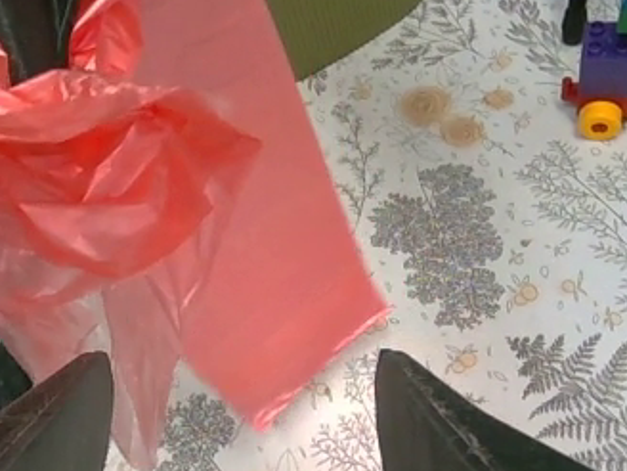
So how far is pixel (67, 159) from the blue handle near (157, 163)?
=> not in this picture
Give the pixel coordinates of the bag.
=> (77, 188)
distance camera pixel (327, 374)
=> 48.9 cm
